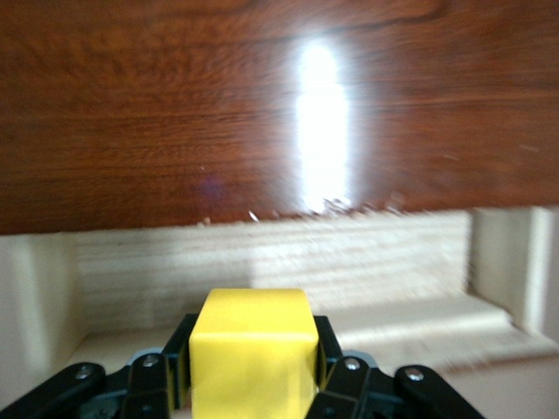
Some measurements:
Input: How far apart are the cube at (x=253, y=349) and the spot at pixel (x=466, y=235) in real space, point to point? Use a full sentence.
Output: The distance separating the cube at (x=253, y=349) and the spot at pixel (x=466, y=235) is roughly 0.221m.
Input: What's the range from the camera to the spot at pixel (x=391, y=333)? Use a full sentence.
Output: From the lens, the spot at pixel (x=391, y=333) is about 0.230m away.
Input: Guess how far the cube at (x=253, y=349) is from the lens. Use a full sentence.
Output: Looking through the camera, the cube at (x=253, y=349) is about 0.123m away.
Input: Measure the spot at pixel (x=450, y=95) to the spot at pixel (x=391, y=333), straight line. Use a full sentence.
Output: The Euclidean distance from the spot at pixel (x=450, y=95) to the spot at pixel (x=391, y=333) measures 0.155m.
